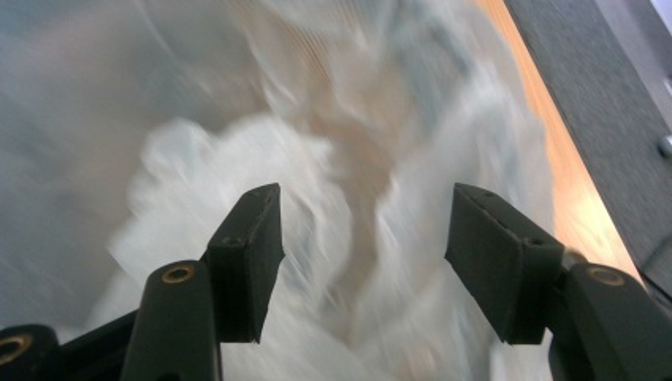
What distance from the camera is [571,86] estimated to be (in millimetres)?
1320

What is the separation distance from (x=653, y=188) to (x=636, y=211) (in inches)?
5.23

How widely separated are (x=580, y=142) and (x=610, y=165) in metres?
0.14

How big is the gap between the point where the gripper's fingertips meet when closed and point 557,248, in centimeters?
5.7

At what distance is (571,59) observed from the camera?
1354 mm

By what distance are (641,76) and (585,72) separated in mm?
248

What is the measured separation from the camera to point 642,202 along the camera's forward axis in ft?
4.03

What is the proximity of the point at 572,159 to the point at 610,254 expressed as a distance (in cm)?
13.1

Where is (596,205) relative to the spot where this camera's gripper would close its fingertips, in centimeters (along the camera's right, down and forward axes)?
(33.8, 1.4, 34.1)

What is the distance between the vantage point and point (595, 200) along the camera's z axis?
455 millimetres

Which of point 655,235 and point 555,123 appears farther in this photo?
point 655,235

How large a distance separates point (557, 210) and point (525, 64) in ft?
0.69

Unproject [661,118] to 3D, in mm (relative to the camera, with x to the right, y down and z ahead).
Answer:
(1278, -281, 1342)

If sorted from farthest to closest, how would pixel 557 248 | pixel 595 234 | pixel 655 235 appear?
pixel 655 235 > pixel 595 234 > pixel 557 248

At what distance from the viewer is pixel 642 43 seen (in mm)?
1423

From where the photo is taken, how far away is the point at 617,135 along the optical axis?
4.236 ft

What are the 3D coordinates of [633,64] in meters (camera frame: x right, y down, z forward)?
(1.211, -0.511, 1.392)

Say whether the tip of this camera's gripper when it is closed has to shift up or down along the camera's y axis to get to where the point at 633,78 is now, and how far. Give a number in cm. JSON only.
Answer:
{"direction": "up", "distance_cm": 45.4}

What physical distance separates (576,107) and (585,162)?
224 mm

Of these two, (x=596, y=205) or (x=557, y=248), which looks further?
(x=596, y=205)

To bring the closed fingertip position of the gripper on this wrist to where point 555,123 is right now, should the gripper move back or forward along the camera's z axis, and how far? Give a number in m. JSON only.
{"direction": "forward", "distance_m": 0.361}

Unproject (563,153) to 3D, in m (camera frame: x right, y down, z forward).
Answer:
(0.310, -0.050, 0.465)

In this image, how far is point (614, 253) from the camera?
0.44 metres

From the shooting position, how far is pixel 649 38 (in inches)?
55.39

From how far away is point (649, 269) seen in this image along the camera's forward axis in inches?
45.80

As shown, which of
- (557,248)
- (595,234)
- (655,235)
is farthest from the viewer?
(655,235)
